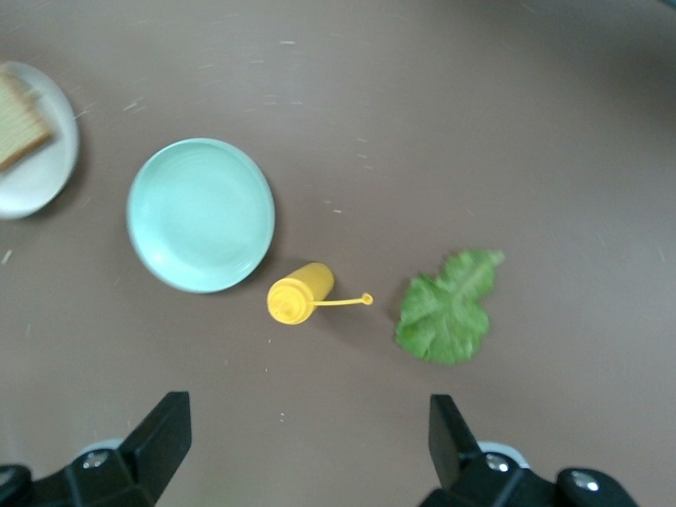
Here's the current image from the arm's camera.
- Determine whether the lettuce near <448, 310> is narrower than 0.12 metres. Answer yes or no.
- Yes
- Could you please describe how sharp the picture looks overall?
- Slightly soft and blurry.
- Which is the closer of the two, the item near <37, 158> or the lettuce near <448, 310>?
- The lettuce
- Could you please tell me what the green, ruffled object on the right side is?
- It is a leaf that looks like lettuce.
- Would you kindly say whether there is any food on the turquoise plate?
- No, it is empty.
